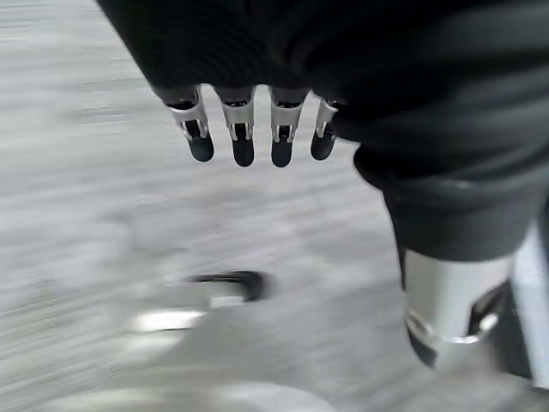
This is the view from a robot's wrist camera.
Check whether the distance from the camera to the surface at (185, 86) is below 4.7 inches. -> yes
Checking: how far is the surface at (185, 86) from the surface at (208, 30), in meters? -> 0.031 meters
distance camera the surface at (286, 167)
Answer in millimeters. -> 660 millimeters
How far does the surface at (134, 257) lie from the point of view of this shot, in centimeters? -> 55.1 centimeters
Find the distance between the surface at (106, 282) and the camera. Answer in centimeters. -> 53.3 centimeters
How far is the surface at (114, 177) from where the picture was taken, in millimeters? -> 564 millimeters
